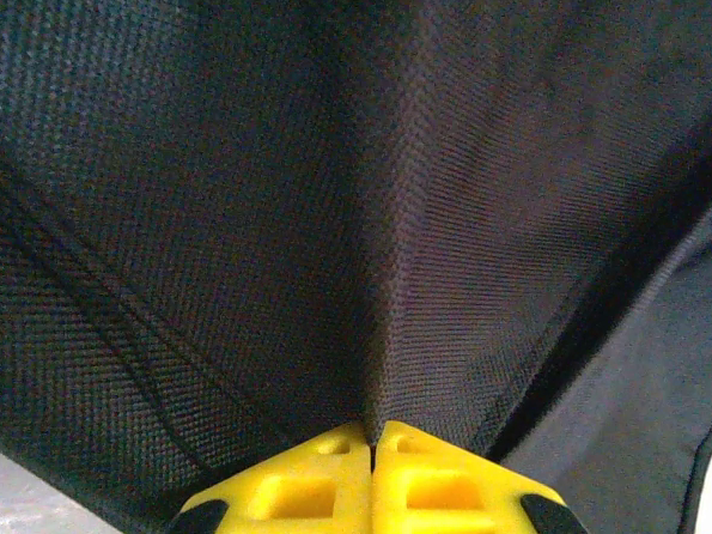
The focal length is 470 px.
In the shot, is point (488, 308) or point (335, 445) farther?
point (488, 308)

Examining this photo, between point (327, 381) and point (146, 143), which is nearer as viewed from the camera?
point (146, 143)

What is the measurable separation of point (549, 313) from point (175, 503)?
108mm

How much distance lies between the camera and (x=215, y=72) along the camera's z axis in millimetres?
75

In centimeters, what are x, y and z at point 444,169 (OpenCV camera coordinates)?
(1.9, -2.0, 9.8)

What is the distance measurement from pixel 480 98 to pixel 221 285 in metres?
0.065

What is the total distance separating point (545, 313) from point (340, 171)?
83 millimetres

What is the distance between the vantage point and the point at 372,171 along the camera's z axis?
0.082m

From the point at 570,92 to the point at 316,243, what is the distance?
0.078 m

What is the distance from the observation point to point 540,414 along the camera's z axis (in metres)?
0.135

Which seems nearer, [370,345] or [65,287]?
[65,287]

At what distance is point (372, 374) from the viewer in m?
0.088

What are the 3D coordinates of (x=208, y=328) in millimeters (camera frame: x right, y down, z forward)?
(-25, 10, 79)

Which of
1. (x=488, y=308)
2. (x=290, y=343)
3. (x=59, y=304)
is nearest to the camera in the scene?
(x=59, y=304)

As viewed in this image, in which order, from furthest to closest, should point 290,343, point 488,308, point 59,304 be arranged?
point 488,308 > point 290,343 > point 59,304

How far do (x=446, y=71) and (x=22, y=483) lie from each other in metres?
0.126

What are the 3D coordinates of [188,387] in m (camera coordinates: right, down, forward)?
(-0.027, 0.020, 0.077)

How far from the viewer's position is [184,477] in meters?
0.080

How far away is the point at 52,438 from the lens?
67 millimetres

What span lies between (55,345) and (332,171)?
1.95 inches

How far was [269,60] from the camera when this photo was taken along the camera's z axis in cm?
7.7

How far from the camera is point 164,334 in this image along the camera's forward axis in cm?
7.5

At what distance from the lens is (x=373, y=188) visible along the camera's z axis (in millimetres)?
83
